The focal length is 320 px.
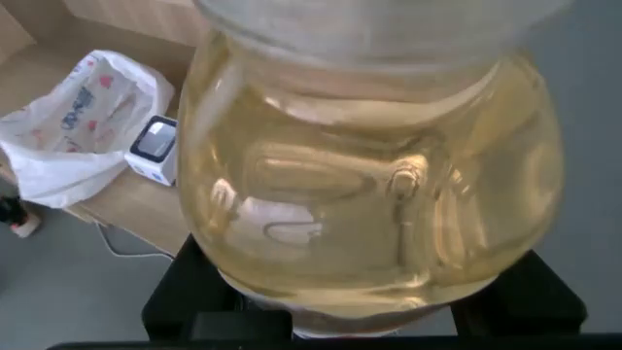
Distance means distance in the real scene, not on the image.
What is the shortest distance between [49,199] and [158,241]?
0.788 ft

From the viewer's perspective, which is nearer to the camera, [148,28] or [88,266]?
[148,28]

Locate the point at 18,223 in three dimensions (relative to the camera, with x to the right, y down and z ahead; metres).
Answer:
(-1.349, 0.233, 1.443)

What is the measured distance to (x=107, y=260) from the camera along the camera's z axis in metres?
1.320

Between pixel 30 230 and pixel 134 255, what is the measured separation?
0.560m

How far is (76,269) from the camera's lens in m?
1.308

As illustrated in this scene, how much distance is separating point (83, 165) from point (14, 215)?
1263mm

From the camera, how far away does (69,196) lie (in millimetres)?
598

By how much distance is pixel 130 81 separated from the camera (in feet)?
2.477

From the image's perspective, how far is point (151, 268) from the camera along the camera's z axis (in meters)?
1.282

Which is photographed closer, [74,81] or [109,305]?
[74,81]

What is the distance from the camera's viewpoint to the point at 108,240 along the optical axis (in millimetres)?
1373

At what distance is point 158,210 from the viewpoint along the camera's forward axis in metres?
0.596

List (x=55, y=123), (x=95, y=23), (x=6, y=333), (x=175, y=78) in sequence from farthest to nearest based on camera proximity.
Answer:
(x=6, y=333)
(x=95, y=23)
(x=175, y=78)
(x=55, y=123)

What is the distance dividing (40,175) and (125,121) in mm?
205

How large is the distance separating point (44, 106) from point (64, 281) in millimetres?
974

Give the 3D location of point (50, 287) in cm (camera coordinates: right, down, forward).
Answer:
(-106.9, 46.9, 127.8)

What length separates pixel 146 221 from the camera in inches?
23.04

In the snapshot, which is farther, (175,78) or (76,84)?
(175,78)

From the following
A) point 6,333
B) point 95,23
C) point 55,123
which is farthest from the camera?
point 6,333

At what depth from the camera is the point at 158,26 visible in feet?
2.838

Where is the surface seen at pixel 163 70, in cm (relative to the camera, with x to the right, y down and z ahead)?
(-38.6, -26.8, 82.3)

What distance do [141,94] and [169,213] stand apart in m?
0.345
